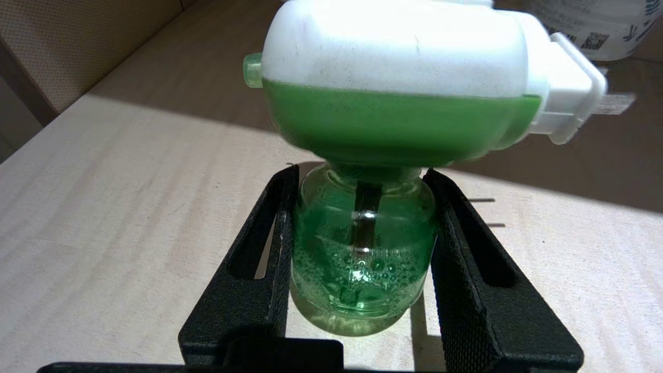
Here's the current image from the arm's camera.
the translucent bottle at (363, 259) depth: 10.1 cm
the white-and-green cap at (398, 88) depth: 6.8 cm
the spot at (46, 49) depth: 15.7 cm
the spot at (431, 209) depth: 10.8 cm
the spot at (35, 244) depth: 12.5 cm
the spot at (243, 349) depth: 6.3 cm
